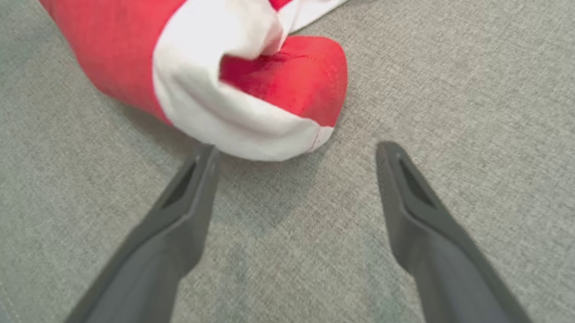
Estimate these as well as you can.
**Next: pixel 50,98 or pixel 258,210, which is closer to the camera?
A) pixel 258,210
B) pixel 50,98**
A) pixel 258,210

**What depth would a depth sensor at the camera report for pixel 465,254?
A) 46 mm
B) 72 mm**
B) 72 mm

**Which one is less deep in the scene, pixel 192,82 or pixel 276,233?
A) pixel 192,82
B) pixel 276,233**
A) pixel 192,82

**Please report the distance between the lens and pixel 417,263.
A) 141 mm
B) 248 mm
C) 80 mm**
C) 80 mm

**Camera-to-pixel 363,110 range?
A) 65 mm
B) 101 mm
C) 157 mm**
C) 157 mm

